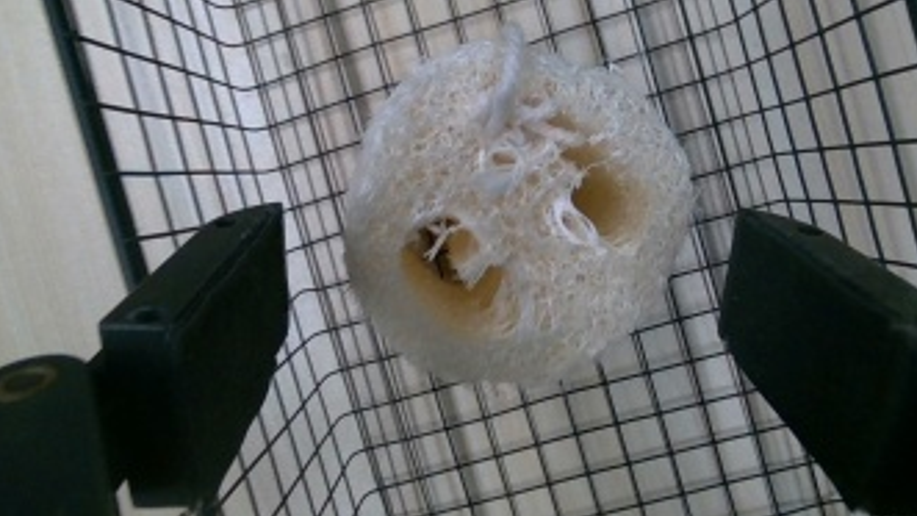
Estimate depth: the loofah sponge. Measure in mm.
103
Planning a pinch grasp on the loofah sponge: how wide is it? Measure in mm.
58
